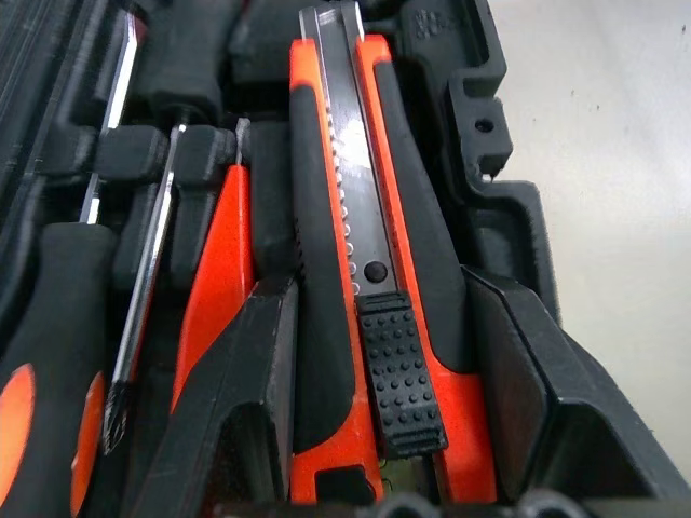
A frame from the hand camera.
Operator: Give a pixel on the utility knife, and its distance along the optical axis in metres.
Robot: x=362, y=271, 0.101 m
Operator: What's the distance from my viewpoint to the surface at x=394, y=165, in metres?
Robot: The surface at x=394, y=165 lies at roughly 0.108 m from the camera.
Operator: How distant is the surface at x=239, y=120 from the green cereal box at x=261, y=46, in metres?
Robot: This image doesn't seem to have a green cereal box in it.
